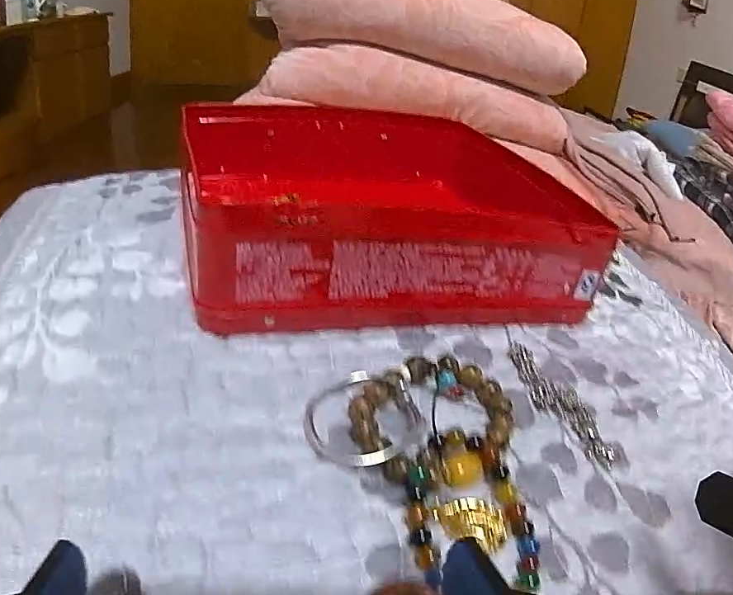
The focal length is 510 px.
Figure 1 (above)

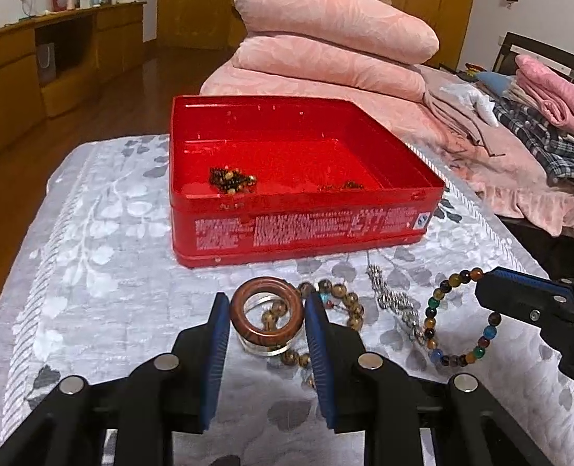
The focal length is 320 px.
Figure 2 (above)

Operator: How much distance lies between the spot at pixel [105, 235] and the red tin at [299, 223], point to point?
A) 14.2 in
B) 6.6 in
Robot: B) 6.6 in
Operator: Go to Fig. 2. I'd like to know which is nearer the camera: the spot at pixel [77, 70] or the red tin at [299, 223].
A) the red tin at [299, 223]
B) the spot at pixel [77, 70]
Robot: A) the red tin at [299, 223]
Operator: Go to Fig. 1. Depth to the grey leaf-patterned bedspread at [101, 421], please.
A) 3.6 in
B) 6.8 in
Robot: B) 6.8 in
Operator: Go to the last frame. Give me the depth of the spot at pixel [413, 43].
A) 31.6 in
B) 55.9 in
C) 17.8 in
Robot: A) 31.6 in
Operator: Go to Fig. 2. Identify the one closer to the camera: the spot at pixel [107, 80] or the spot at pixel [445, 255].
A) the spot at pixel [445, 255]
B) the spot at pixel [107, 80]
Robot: A) the spot at pixel [445, 255]
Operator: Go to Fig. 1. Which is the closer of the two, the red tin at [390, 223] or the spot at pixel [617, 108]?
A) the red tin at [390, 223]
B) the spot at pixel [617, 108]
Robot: A) the red tin at [390, 223]
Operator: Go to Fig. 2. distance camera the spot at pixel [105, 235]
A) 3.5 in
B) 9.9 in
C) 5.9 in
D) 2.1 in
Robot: B) 9.9 in
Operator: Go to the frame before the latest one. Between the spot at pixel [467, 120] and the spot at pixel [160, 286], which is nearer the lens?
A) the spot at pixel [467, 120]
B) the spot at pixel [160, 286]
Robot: B) the spot at pixel [160, 286]
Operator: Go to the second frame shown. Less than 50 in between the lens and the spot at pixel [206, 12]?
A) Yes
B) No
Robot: B) No
